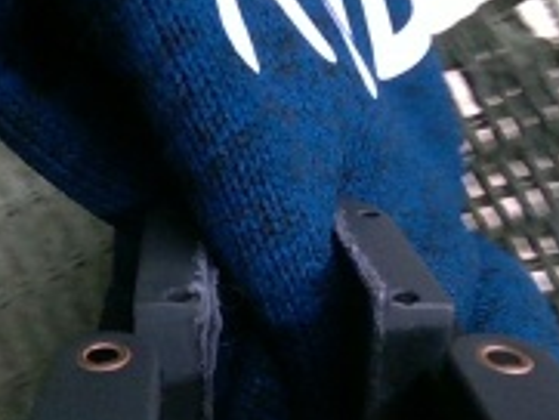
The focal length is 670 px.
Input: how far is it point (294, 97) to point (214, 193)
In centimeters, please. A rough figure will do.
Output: 2 cm
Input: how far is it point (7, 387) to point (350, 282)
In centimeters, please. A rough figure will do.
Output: 15 cm
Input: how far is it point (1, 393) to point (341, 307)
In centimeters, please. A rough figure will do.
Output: 15 cm
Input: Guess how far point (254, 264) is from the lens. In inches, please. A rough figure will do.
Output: 3 in
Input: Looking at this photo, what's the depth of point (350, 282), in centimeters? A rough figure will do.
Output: 9 cm
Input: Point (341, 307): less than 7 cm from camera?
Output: no
